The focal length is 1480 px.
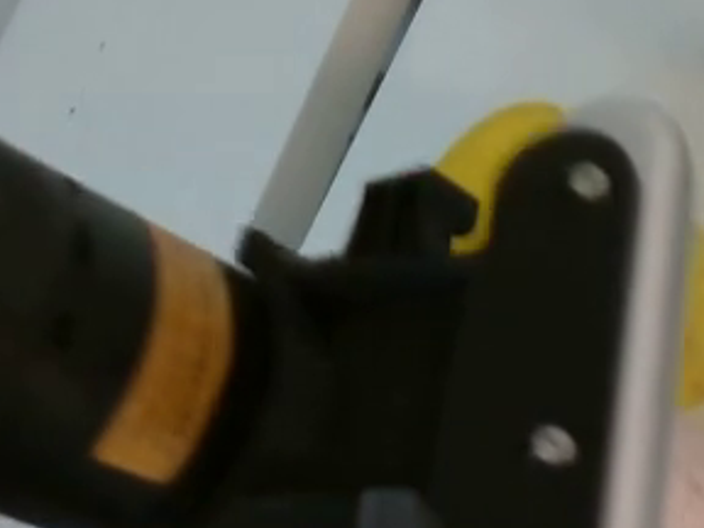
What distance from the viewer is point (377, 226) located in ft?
0.87

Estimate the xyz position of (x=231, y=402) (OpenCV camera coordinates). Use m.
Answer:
(-0.021, 0.024, 0.256)

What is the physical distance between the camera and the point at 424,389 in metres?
0.25

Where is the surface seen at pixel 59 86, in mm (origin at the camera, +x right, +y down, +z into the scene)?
(-218, -132, 1094)

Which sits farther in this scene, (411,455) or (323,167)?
(323,167)

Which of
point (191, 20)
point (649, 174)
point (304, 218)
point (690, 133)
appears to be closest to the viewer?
point (649, 174)

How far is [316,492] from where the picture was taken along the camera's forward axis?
0.26m

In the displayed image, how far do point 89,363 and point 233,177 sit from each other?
1.860 ft

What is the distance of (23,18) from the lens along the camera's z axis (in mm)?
1247

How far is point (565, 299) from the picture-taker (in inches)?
9.07

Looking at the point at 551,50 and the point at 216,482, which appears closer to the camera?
the point at 216,482

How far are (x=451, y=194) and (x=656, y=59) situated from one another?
1.021 ft

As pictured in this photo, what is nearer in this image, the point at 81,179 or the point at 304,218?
the point at 304,218

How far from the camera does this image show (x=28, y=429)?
23.4 cm

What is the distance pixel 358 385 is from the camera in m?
0.26

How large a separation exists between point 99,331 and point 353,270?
0.05 metres

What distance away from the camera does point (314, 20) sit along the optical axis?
31.58 inches

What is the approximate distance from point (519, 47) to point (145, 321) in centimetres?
40.5

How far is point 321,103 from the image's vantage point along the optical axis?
0.78 m

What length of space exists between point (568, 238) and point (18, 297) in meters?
0.09

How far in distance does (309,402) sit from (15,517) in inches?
2.10

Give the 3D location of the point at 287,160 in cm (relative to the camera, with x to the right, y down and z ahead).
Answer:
(-3.4, -5.5, 77.5)

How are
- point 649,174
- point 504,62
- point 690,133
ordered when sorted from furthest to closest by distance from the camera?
point 504,62 → point 690,133 → point 649,174
